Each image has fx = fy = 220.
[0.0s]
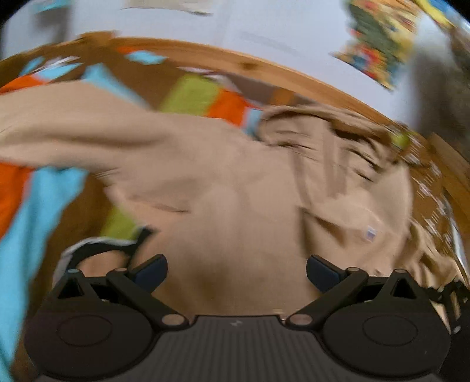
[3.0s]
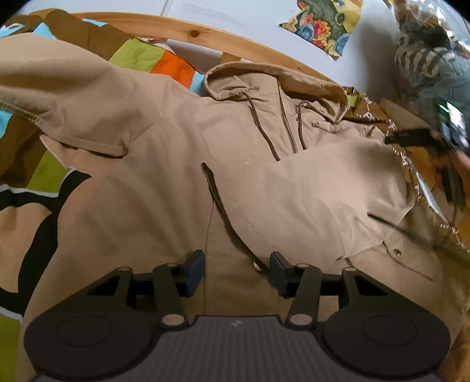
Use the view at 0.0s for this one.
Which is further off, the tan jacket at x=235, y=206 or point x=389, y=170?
I think point x=389, y=170.
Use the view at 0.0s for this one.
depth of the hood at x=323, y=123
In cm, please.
It's about 41.4 cm away.
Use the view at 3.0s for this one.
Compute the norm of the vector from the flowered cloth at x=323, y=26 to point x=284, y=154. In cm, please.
That's roughly 51.4 cm.
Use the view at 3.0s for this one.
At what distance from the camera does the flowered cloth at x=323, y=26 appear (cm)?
I'd estimate 46.0 cm.
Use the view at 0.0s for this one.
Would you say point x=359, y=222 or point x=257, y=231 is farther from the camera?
It's point x=359, y=222.
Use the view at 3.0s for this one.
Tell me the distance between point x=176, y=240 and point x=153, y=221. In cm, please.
2.3 cm
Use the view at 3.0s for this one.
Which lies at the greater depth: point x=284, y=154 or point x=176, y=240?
I think point x=284, y=154.
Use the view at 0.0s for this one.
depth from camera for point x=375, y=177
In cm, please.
Point x=375, y=177 sits about 41.2 cm away.
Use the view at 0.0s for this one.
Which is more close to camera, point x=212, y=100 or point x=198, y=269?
Point x=198, y=269, it seems.
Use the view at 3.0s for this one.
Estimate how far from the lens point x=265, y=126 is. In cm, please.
Close to 34.7 cm.
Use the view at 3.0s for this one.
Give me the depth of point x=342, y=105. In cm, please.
Its depth is about 43.6 cm.
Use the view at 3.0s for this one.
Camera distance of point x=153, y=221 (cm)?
Approximately 15.3 cm.
